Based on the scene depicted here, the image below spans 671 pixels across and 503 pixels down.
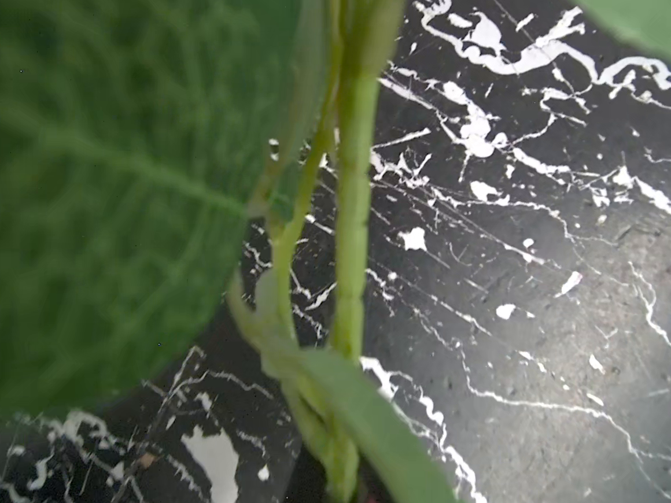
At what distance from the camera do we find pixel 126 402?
0.716 ft

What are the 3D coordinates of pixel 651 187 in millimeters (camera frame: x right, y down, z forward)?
(141, -27, 170)

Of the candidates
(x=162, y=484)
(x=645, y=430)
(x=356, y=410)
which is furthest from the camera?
(x=162, y=484)

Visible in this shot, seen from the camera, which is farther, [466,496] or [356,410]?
[466,496]

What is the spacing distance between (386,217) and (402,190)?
0.049 feet

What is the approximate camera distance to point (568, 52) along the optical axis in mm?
177

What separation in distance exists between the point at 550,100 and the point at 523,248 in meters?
0.068

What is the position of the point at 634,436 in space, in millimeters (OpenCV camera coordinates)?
(128, 73, 170)

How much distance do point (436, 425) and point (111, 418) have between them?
17.2 cm

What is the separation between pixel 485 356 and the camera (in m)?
0.183

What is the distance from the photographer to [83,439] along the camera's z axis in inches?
8.78

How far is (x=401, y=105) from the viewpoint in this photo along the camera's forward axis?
0.632 feet

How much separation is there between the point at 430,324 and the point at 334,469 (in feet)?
0.391

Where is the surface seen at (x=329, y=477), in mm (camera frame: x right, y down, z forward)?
(-1, 39, 75)

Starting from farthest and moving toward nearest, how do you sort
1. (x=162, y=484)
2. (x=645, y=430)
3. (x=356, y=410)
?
(x=162, y=484) > (x=645, y=430) > (x=356, y=410)

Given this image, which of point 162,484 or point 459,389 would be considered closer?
point 459,389

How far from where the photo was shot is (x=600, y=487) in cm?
17.2

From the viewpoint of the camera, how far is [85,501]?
0.221 meters

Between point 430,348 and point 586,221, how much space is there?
90 millimetres

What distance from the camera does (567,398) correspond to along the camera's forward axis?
175mm

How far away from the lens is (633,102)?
0.172m

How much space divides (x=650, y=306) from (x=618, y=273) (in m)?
0.017
